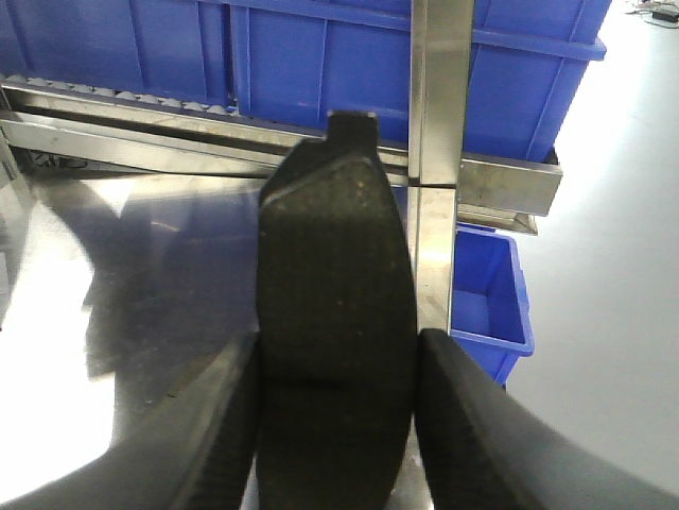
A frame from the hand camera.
Q: Depth-wise, the spot at (208,392) or the spot at (572,254): which comes first?
A: the spot at (208,392)
Q: Does the spot at (112,441) fall at a range of less than 20 cm from the camera? Reply YES or NO.
A: NO
Q: Which is farther out, the spot at (563,349) or the spot at (430,201)?
A: the spot at (563,349)
Q: The spot at (325,468) nearer to the lens than the spot at (644,205)? Reply YES or NO.
A: YES
